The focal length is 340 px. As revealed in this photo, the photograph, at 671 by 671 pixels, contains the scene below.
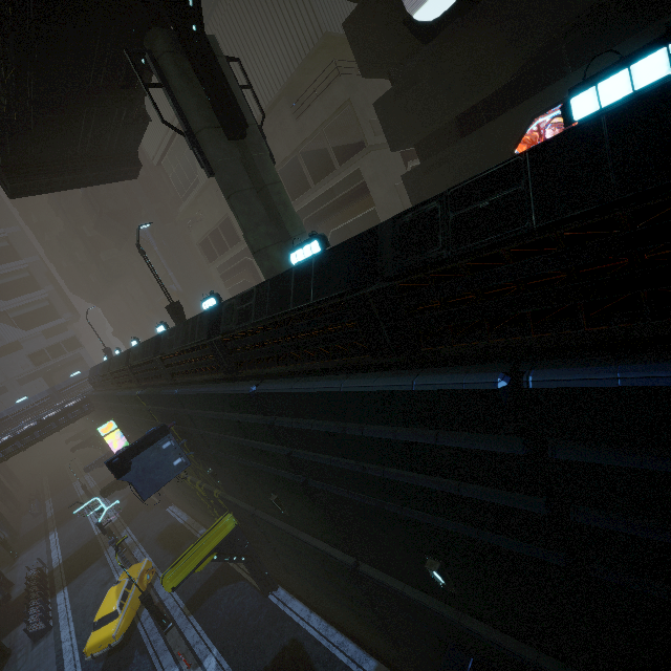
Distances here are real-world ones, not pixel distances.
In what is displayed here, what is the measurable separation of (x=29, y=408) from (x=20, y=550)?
15.4m

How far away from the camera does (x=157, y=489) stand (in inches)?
544

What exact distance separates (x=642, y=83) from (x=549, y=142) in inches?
47.8

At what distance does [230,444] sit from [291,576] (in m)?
7.70

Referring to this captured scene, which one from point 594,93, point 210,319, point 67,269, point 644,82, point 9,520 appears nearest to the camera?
point 644,82

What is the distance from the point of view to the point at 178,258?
4150cm

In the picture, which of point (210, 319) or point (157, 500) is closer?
point (210, 319)

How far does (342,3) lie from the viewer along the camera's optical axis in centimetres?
1919

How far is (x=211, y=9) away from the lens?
73.4 ft

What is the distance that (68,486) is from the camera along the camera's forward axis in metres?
49.9

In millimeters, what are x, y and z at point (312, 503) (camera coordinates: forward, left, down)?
(9641, 648, 4835)

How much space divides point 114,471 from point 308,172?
20.4m

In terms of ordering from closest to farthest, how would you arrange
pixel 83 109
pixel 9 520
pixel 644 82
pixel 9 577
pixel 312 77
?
pixel 644 82 → pixel 83 109 → pixel 312 77 → pixel 9 577 → pixel 9 520

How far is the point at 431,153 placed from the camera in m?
14.5

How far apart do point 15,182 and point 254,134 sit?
12270 millimetres

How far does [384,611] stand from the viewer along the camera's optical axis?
9492 millimetres

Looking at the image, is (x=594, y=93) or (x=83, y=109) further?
(x=83, y=109)

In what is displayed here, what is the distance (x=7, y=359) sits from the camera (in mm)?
58500

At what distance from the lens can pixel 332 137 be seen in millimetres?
20656

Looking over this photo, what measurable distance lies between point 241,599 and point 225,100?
72.9 ft

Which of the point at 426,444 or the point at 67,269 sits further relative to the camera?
the point at 67,269

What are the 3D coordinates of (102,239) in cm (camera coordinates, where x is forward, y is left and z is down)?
(4934, 3431, -1411)

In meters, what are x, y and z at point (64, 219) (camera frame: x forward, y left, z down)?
(50.56, 40.85, -17.46)
